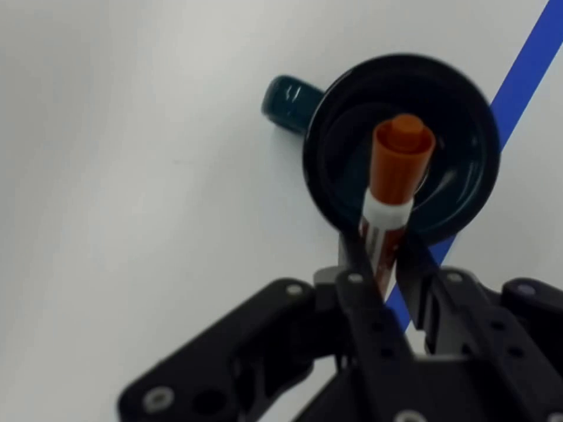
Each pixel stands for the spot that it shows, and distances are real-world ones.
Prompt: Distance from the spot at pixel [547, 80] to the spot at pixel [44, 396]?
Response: About 44.3 centimeters

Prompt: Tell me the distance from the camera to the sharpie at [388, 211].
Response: About 14.2 centimeters

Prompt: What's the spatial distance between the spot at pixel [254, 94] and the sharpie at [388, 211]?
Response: About 19.4 centimeters

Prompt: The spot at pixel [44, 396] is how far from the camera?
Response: About 33.5 centimeters

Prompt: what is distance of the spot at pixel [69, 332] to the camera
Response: About 32.9 centimeters

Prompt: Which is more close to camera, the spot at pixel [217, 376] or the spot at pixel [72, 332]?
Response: The spot at pixel [217, 376]

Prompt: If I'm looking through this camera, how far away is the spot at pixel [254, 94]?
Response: About 30.8 centimeters

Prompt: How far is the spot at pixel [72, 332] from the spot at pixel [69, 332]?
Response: About 0.2 centimeters

